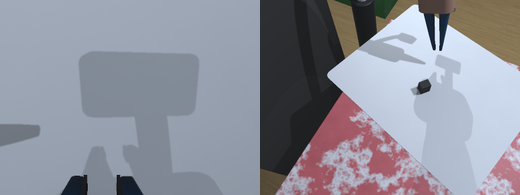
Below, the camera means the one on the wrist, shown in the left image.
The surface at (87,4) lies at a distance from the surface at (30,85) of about 56 millimetres.
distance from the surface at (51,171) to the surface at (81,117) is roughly 47 millimetres
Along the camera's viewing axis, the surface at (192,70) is 181 millimetres out.
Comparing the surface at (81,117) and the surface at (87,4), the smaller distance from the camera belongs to the surface at (87,4).
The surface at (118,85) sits 166 millimetres from the camera.
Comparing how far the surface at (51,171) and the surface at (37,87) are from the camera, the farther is the surface at (51,171).
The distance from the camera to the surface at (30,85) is 144 millimetres.
